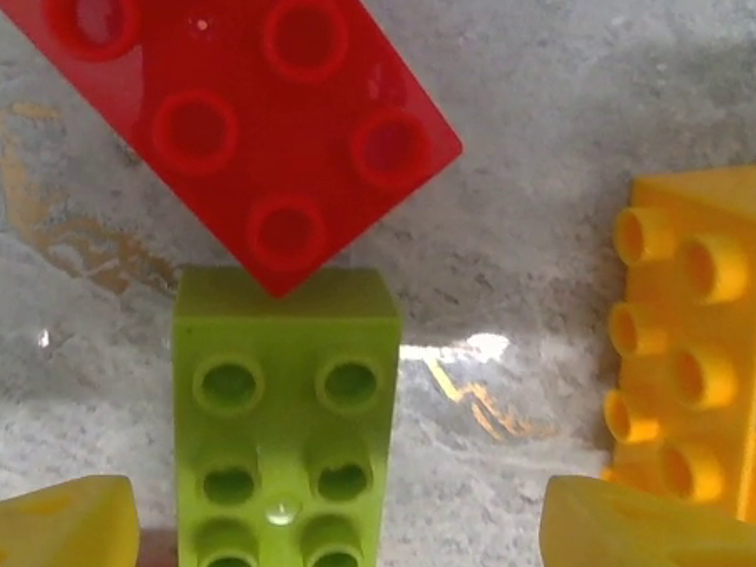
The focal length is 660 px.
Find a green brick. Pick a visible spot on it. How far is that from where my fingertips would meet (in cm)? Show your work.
Where the fingertips would meet: at (338, 512), depth ≈ 9.3 cm
Green brick: at (285, 482), depth ≈ 9.7 cm
Ahead = object depth - fingertip depth = 9.7 - 9.3 = 0.4 cm
Right of the fingertips ≈ -0.8 cm
Down from the fingertips ≈ -0.3 cm
Straight-line distance = √(ahead² + right² + down²) = √(0.4² + (-0.8)² + (-0.3)²) = 0.9 cm
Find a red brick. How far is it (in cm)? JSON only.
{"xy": [196, 47], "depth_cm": 7.4}
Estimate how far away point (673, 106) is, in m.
0.104
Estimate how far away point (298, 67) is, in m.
0.074
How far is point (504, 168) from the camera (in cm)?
10.4
